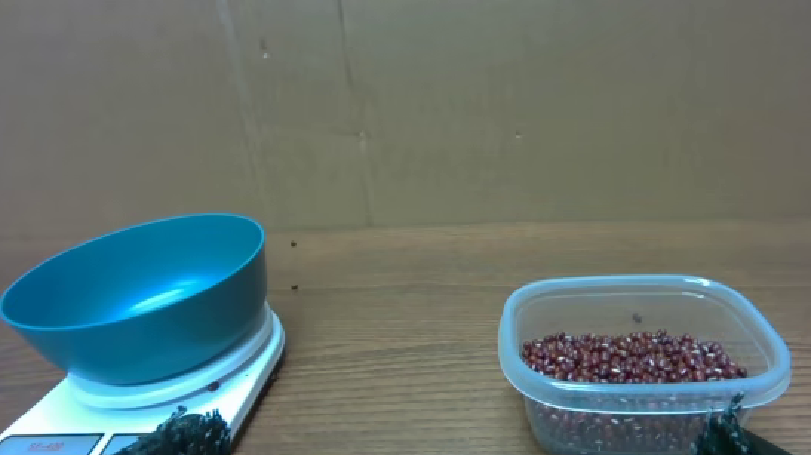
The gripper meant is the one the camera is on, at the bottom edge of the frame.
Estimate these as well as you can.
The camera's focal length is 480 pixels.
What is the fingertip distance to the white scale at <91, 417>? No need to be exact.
14 in.

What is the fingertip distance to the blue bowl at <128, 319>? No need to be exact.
11 in.

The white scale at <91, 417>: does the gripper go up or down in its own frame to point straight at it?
Down.

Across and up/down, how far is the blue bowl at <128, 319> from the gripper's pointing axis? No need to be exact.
8 in to the left; 3 in down.

